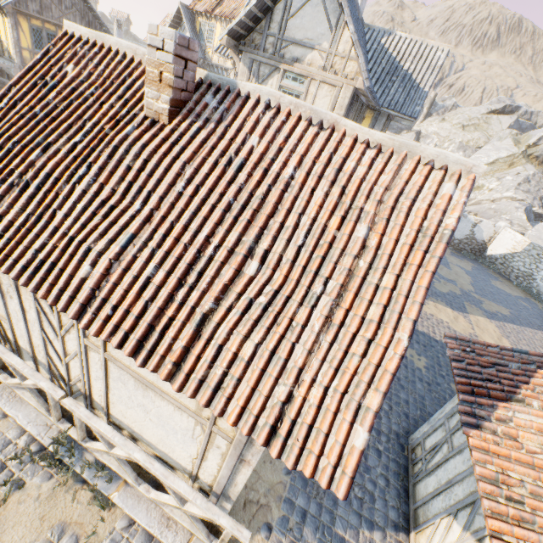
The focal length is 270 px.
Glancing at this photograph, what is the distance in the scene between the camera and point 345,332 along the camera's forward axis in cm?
321

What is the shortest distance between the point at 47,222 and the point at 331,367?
441cm

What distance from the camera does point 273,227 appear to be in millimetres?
3656

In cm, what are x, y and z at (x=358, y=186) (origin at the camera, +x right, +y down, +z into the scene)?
(119, -117, 373)

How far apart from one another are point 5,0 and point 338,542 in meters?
29.2

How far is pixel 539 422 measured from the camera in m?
3.85

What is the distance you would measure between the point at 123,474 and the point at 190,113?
239 inches

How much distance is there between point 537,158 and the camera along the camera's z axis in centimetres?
3384

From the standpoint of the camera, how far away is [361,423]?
2.88 m

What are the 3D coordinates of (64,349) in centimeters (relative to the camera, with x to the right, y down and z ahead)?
(-325, 122, 427)

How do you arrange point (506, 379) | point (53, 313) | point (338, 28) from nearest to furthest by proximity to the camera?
point (53, 313) < point (506, 379) < point (338, 28)

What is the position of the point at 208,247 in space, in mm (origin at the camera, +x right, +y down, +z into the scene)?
(-858, -328, 3686)

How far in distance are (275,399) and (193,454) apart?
1.94m

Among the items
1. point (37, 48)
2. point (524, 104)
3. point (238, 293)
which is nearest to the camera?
point (238, 293)

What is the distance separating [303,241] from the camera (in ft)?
11.6

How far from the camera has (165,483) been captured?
388 cm

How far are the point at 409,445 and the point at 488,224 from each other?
2200cm

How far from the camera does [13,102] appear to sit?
15.6ft

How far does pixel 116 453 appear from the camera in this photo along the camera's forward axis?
423cm

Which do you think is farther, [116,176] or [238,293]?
[116,176]

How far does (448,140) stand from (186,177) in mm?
53199

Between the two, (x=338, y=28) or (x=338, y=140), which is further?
(x=338, y=28)

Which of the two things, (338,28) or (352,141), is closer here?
(352,141)
